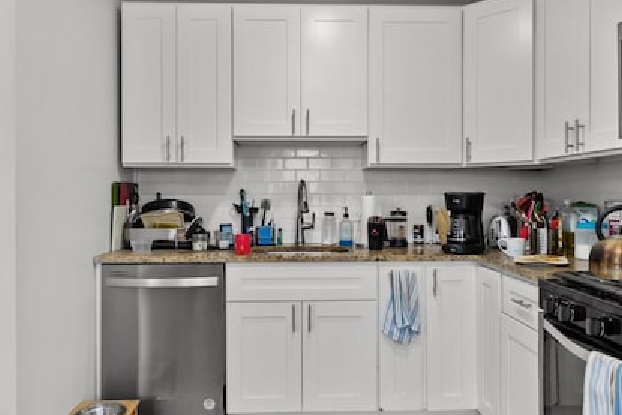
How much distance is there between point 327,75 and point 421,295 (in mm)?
1380

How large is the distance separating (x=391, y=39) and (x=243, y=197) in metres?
1.32

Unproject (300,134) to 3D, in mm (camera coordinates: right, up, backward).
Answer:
(-62, 436, -3042)

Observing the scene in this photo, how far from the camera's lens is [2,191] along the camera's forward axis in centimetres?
188

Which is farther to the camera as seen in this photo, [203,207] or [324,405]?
[203,207]

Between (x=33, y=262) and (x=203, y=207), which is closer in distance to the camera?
(x=33, y=262)

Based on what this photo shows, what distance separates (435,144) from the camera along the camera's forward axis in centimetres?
306

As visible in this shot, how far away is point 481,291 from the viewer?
2.68 metres

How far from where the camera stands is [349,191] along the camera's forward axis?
337 cm

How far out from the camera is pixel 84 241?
8.44 ft

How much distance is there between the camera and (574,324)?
1.66 meters

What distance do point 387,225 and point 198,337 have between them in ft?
4.48

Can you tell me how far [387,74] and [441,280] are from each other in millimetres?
1242

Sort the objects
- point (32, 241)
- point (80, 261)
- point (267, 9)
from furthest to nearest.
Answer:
point (267, 9), point (80, 261), point (32, 241)

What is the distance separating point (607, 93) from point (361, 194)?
1.60 meters

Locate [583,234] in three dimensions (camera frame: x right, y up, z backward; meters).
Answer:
(1.35, -0.13, -2.54)

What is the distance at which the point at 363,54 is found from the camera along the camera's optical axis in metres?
3.03

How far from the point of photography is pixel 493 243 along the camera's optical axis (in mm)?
3227

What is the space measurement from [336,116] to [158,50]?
1.11 m

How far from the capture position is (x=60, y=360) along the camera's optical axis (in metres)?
2.28

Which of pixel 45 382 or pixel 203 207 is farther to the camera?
pixel 203 207

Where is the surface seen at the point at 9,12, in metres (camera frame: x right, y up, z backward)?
(-1.11, 0.72, -1.89)

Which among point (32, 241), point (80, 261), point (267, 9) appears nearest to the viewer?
point (32, 241)
